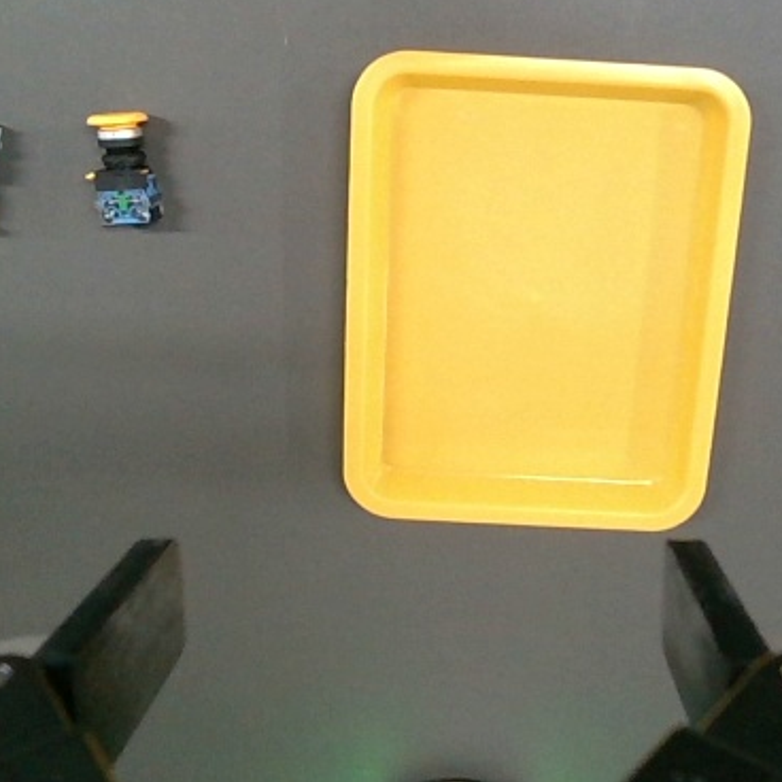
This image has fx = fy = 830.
1. Let's figure out how wide the yellow tray at (542, 245) is.
A. 6.2 cm
B. 26.2 cm
C. 12.8 cm
D. 3.0 cm
B. 26.2 cm
2. What's the z-distance of the yellow tray at (542, 245) from the camera?
A. 58.9 cm
B. 27.8 cm
A. 58.9 cm
